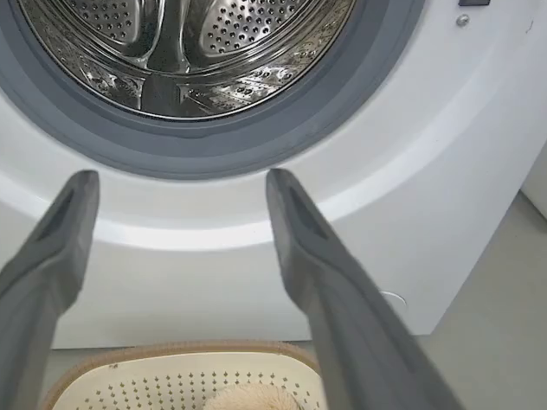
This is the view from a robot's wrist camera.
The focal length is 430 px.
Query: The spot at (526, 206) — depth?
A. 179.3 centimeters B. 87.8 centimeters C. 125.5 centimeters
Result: B
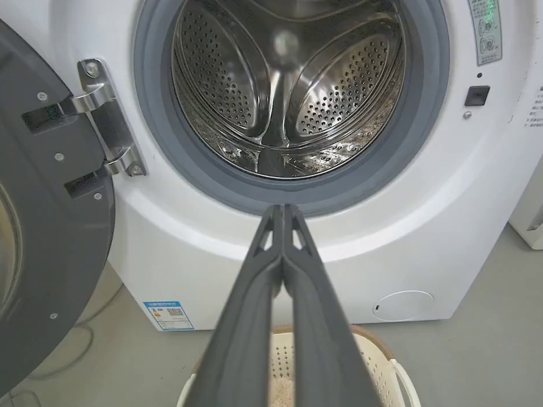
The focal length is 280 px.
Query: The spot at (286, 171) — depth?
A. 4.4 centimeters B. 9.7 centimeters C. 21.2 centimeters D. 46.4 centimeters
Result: D
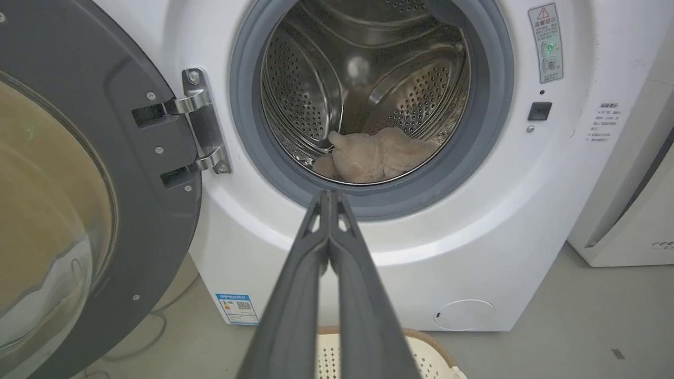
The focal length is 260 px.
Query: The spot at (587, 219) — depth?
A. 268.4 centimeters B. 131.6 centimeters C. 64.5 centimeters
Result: C
